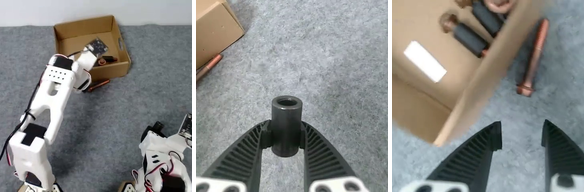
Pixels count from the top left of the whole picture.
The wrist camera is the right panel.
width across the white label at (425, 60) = 2.1 centimetres
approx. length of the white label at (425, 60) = 5.1 centimetres
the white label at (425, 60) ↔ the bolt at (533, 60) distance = 11.6 centimetres
